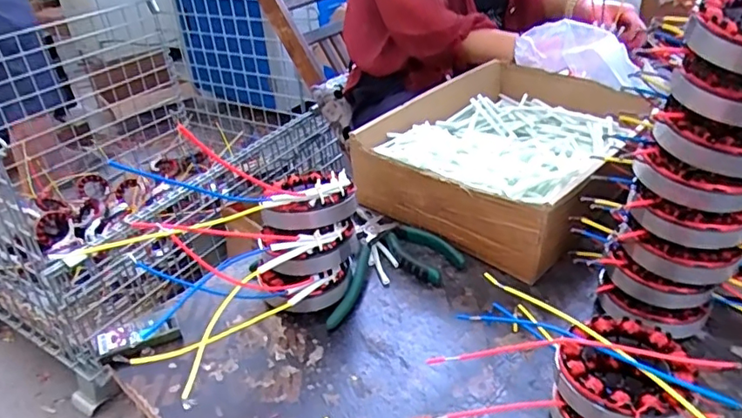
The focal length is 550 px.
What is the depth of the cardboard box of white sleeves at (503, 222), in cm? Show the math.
Opposite edges: (351, 134), (573, 241)
Physical size ≈ 29.9 cm
Size in pixels = √((573 - 351)² + (241 - 134)²) = 246 px
Depth = focal length · physical size / size in pixels = 550 · 29.9 / 246 = 66.8 cm
